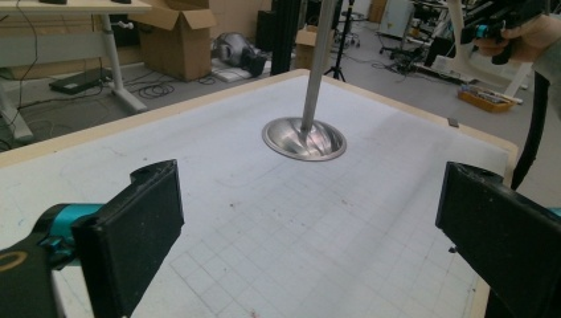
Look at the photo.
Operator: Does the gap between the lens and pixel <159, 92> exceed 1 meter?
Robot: Yes
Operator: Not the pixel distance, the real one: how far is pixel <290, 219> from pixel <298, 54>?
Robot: In the real scene, pixel <290, 219> and pixel <298, 54> are separated by 2.62 meters, point to point.
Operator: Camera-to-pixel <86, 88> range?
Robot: Pixel <86, 88> sits 1.92 meters from the camera.
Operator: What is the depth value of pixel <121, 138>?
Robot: The camera's distance to pixel <121, 138> comes out to 0.44 meters.
